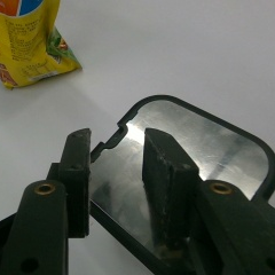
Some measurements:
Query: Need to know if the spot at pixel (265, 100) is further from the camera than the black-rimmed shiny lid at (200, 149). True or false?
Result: True
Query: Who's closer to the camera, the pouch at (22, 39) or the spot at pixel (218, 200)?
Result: spot at pixel (218, 200)
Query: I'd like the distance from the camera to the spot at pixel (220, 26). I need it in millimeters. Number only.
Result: 285
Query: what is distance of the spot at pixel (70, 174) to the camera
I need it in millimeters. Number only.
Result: 75
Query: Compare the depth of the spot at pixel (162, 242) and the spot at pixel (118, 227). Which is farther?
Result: spot at pixel (118, 227)
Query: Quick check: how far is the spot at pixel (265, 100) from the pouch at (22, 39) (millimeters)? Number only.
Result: 219
